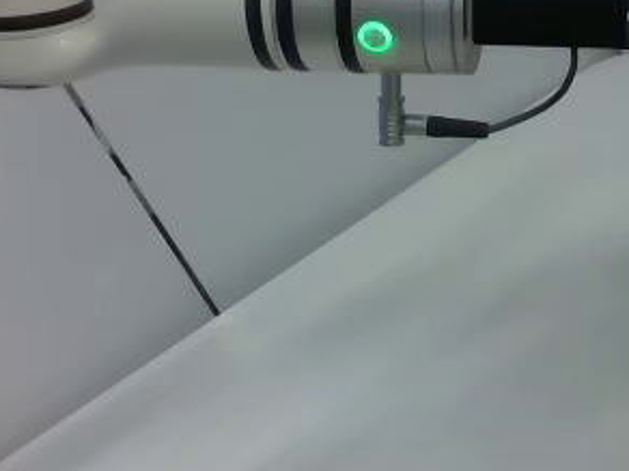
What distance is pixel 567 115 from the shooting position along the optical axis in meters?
0.90

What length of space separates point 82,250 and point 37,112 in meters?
0.10

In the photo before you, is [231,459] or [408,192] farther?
[408,192]

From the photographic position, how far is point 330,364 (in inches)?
28.52

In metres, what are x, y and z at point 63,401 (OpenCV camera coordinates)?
(-0.167, 0.111, 0.905)

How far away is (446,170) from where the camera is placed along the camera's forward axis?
36.52 inches

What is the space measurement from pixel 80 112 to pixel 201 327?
171 millimetres

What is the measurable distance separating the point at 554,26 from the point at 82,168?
1.609ft

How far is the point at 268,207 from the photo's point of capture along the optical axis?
93.9cm

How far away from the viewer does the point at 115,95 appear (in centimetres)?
89.2

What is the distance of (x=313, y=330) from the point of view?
78.6cm

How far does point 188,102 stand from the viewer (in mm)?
906

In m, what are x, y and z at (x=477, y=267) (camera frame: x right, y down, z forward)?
(0.092, 0.019, 0.737)

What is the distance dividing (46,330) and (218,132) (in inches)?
6.91

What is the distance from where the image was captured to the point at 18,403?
89.5 centimetres

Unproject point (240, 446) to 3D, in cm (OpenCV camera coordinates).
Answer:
(-3.8, 11.0, 69.0)

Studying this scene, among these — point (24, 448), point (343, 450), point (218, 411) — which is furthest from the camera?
point (24, 448)

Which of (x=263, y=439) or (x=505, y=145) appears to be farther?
(x=505, y=145)

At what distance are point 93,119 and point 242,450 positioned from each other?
299 millimetres

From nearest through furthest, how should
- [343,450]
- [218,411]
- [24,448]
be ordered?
[343,450] → [218,411] → [24,448]

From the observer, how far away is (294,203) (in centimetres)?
94.3

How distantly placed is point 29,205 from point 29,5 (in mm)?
408

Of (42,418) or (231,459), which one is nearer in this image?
(231,459)
